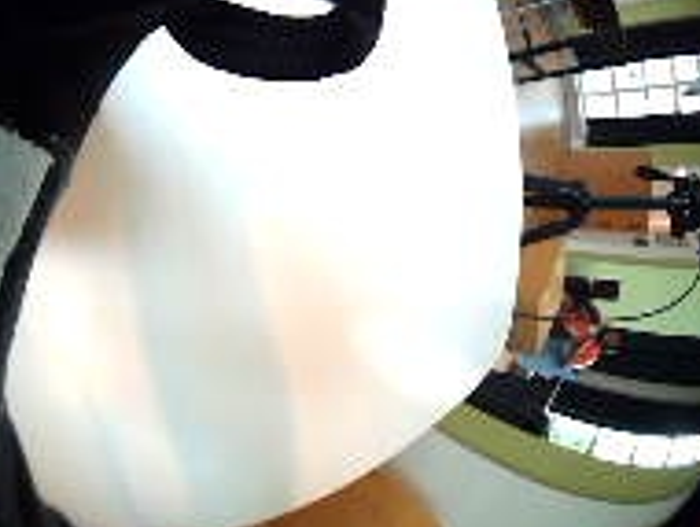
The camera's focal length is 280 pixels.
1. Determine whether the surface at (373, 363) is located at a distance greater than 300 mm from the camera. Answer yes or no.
no
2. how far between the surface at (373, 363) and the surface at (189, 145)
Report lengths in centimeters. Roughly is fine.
22
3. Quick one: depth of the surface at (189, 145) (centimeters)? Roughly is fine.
11
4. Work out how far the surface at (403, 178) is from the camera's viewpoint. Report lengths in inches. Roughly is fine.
8
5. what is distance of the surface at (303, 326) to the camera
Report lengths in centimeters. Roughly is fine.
18
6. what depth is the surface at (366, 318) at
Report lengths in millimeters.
220
